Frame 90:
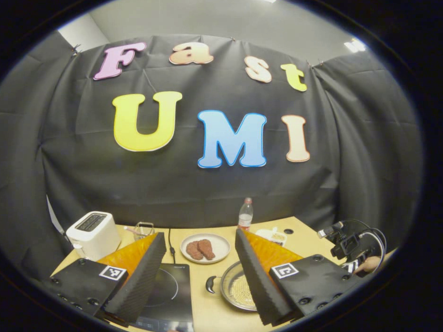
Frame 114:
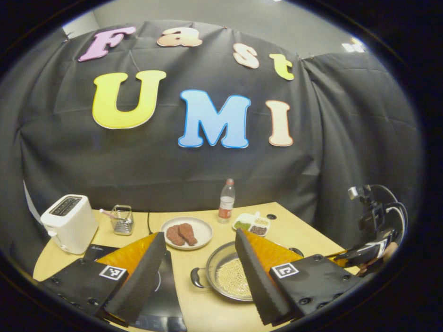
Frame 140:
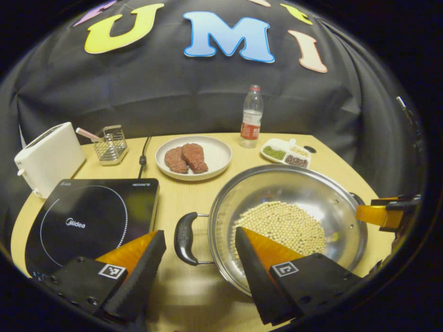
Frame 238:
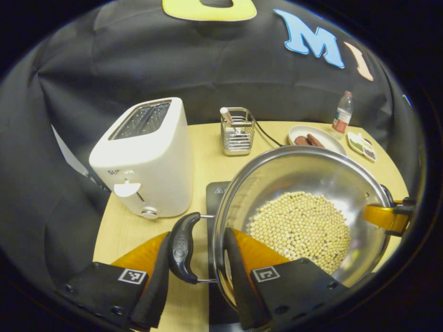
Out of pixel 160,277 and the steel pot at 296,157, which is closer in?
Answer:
Pixel 160,277.
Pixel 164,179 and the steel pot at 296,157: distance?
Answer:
19.2 cm.
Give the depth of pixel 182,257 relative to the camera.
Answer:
9.7 cm.
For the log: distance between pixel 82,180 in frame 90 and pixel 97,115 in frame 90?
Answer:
39.6 cm.
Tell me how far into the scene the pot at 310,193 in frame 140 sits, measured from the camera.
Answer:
26.5 cm.
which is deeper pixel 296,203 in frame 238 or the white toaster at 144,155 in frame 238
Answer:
Pixel 296,203 in frame 238.
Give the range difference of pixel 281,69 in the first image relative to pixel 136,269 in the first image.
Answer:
70.6 cm.
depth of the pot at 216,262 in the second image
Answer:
35.1 cm.
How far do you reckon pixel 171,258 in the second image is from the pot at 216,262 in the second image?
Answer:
13.0 cm.
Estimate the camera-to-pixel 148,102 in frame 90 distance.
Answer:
60.0 cm.
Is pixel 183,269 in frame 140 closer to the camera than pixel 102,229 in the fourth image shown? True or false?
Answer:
True.
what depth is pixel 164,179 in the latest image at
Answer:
17.5 cm.
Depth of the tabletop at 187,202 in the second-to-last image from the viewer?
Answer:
28.1 cm.
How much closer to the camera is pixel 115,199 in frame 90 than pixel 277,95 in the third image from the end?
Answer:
18.9 cm.
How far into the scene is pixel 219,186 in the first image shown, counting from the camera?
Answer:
72.7 cm.
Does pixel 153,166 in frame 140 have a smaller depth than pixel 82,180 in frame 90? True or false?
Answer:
True.
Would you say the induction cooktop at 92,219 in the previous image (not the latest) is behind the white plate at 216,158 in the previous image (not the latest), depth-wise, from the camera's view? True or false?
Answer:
False.
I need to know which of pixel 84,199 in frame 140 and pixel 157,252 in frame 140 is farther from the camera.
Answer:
Pixel 84,199 in frame 140.
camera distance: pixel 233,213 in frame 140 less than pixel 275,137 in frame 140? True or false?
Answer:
True.
